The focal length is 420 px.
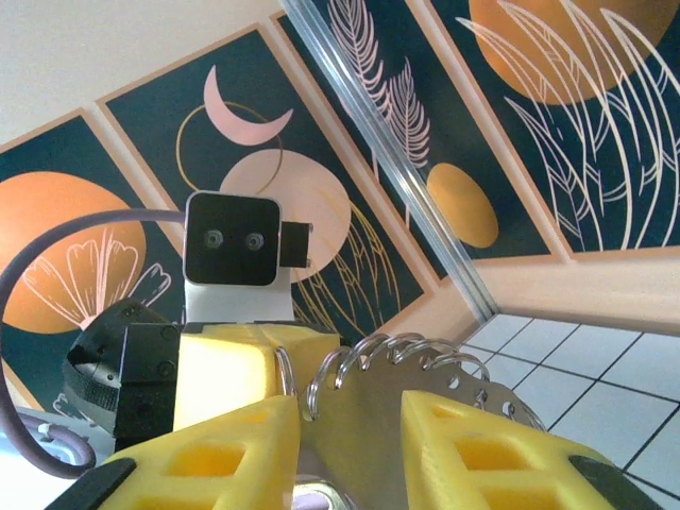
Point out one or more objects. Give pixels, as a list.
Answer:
- strip (446, 372)

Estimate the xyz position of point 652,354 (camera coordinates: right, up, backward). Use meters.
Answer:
(0.380, -0.115, -0.504)

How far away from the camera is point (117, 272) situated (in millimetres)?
701

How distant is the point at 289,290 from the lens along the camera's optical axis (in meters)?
0.20

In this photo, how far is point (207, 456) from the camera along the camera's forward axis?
72 millimetres

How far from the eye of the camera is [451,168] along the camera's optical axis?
733 millimetres

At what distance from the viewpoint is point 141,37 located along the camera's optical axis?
2.368 ft

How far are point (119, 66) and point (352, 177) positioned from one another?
0.45 meters

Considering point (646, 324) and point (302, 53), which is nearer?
point (646, 324)

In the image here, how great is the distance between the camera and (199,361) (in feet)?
0.38

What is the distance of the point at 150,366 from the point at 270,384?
0.281 feet

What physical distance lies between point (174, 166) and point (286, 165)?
0.650 feet

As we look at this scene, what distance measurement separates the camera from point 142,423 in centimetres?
16.2

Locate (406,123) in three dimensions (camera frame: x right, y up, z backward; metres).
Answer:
(0.122, 0.247, -0.764)

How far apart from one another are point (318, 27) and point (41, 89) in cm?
48.5

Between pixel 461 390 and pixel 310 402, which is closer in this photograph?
pixel 310 402

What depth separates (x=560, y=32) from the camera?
441mm

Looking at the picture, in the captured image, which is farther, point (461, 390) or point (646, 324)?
point (646, 324)
